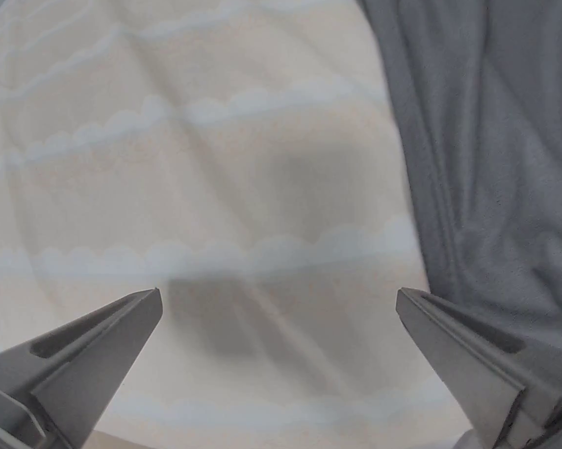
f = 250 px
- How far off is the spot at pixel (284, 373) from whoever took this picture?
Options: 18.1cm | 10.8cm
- 10.8cm
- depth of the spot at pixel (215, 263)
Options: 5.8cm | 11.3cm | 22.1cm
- 11.3cm
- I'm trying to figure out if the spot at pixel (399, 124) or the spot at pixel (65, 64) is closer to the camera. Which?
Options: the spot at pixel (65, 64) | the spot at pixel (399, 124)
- the spot at pixel (399, 124)
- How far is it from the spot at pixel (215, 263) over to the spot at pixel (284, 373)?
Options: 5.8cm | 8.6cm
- 5.8cm
